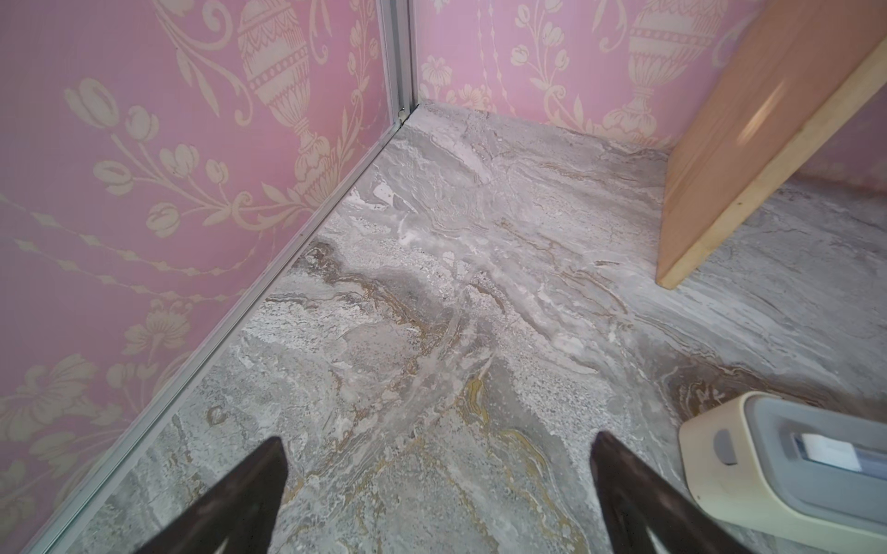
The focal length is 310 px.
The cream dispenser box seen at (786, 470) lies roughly 175 mm from the fingertips.
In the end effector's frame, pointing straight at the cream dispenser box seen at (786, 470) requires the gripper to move down.
